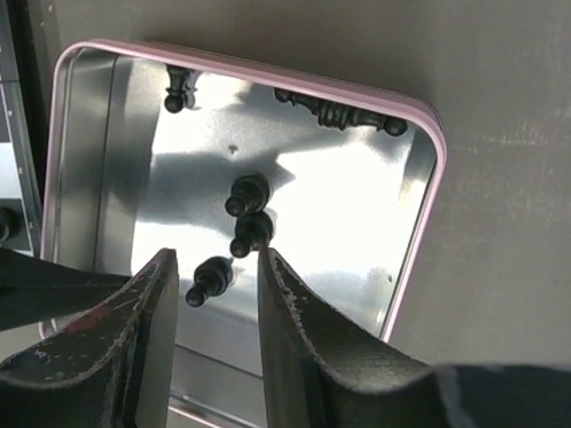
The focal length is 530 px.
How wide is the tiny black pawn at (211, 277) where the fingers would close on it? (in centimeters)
Approx. 2.0 centimetres.
